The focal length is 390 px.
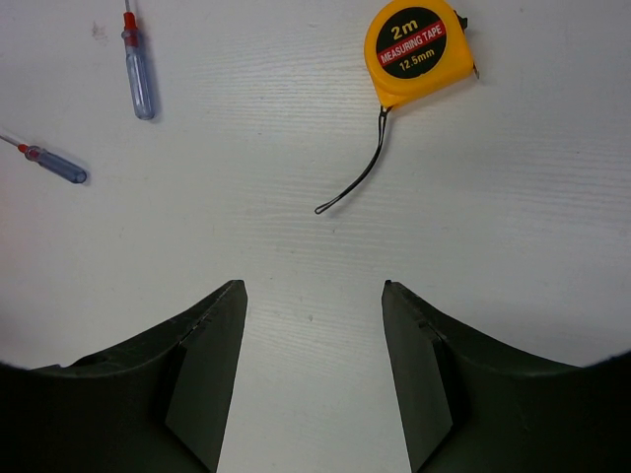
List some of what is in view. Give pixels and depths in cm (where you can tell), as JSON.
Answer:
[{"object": "limp cord", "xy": [364, 174]}, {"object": "tape measure", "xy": [419, 49], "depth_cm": 22.0}]

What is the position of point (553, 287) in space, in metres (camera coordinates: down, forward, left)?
(0.031, 0.227, -0.142)

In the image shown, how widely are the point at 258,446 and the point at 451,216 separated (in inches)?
9.52

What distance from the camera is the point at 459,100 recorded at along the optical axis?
9.19 inches

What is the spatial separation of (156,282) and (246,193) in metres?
0.12

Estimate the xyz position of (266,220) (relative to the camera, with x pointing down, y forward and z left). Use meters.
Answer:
(-0.011, 0.292, 0.034)

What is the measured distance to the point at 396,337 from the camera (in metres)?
0.12

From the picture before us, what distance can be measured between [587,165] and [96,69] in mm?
380

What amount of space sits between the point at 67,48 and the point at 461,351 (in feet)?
1.36

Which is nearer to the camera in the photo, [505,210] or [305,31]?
[505,210]

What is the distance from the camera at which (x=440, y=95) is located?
237mm

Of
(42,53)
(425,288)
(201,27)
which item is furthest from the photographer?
(42,53)

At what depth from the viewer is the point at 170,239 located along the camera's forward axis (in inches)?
12.95

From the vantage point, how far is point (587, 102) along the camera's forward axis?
0.690ft

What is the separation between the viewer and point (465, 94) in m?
0.23

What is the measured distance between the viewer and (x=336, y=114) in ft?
0.86

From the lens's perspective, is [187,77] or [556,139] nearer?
[556,139]

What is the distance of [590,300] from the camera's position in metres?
0.22
